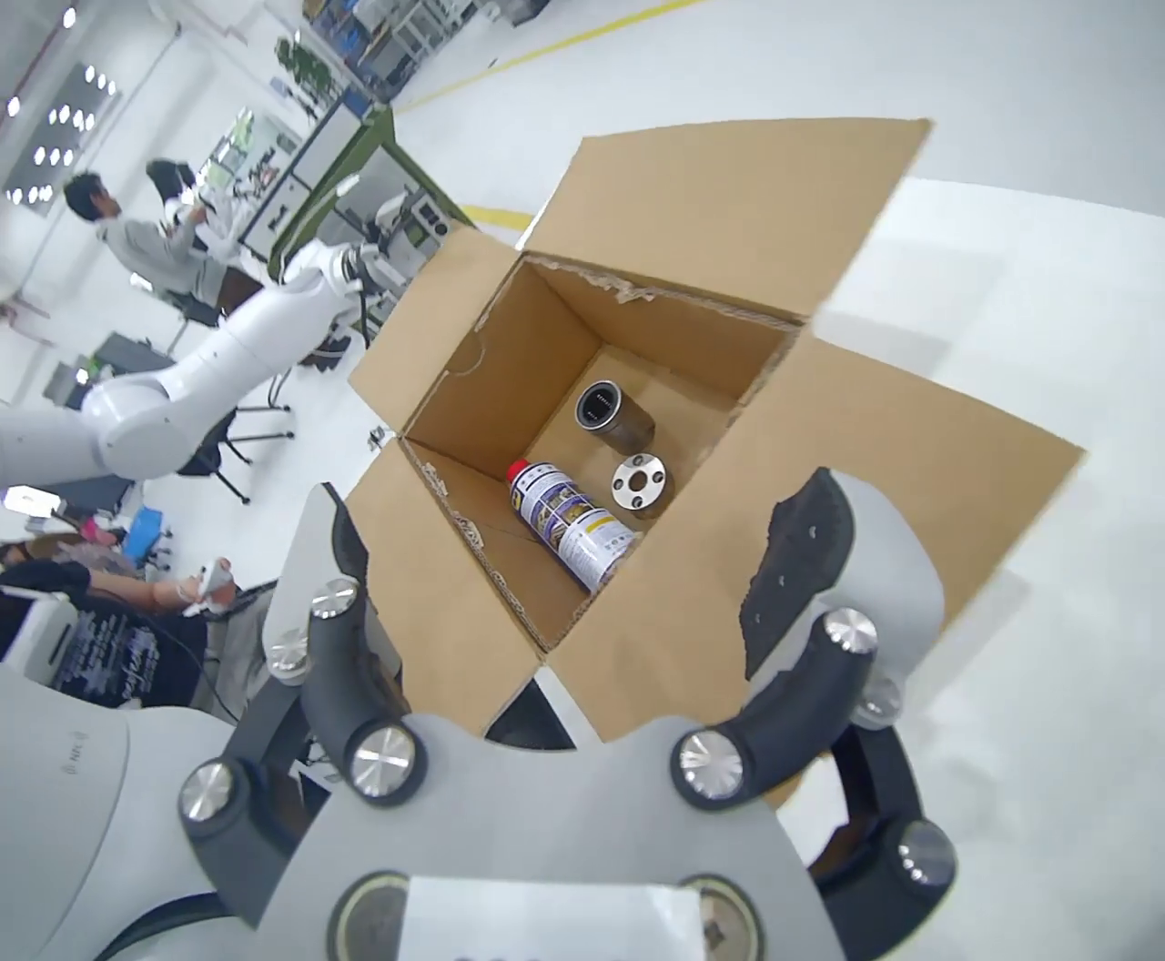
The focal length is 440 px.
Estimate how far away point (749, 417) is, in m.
0.224
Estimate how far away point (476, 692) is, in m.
0.266
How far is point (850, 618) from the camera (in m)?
0.068
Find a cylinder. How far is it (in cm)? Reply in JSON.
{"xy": [615, 419], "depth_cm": 39.9}
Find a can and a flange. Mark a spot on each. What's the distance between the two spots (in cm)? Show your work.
Can: pixel (570, 522), depth ≈ 39.4 cm
Flange: pixel (639, 484), depth ≈ 42.4 cm
Difference in the image plane ≈ 7.5 cm
Depth difference = 42.4 - 39.4 = 3.0 cm
Distance = √(difference in the image plane² + depth difference²) = √(7.5² + 3.0²) = 8.1 cm
